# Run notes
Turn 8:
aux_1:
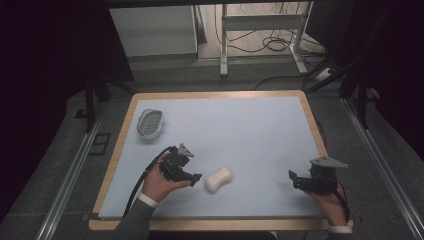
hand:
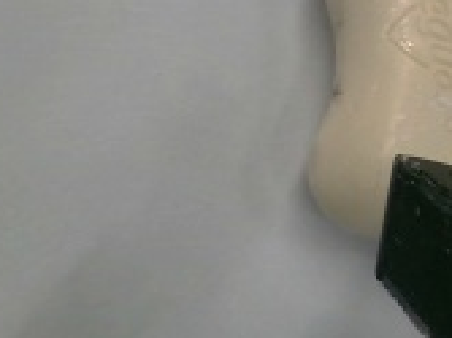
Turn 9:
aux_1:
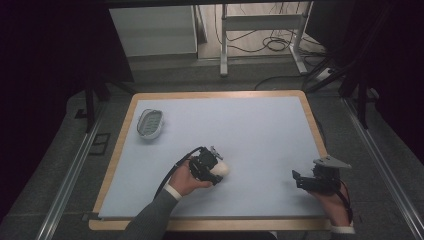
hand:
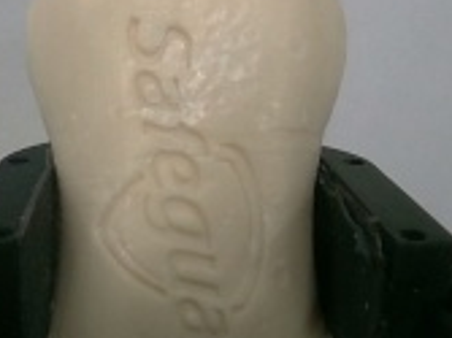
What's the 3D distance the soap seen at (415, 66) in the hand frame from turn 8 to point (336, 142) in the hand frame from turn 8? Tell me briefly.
I get 2.5cm.
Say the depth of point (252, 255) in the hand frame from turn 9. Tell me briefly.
Looks like 7.5cm.
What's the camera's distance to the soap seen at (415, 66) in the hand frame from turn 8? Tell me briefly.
The soap seen at (415, 66) in the hand frame from turn 8 sits about 14.8cm away.
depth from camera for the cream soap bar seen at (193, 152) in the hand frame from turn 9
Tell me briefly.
Approximately 7.4cm.
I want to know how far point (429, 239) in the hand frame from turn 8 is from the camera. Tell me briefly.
Around 9.8cm.
